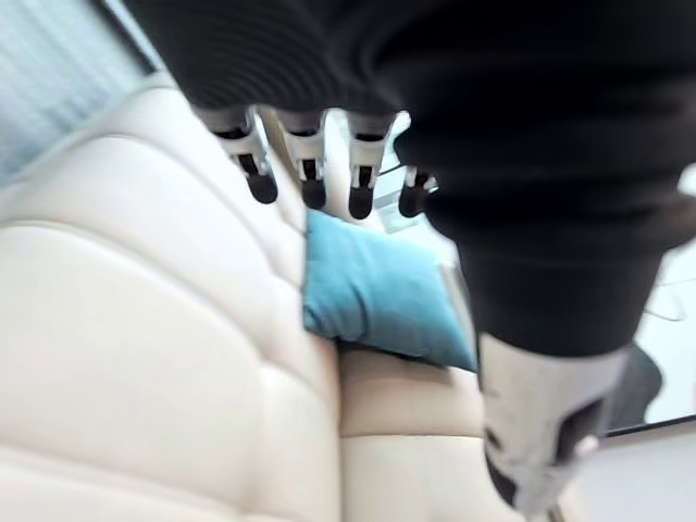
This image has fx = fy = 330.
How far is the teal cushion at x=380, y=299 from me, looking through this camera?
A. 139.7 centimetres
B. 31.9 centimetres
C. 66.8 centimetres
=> C
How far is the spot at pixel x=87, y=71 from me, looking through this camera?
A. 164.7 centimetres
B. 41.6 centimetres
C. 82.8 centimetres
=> C
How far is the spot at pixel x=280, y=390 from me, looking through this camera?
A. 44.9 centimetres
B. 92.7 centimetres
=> A
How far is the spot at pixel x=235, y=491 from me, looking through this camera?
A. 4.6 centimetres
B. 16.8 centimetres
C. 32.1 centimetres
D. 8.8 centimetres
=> C
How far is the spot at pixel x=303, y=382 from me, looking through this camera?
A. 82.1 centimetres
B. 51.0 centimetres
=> B
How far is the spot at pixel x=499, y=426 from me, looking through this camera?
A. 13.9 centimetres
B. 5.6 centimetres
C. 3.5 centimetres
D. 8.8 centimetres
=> D
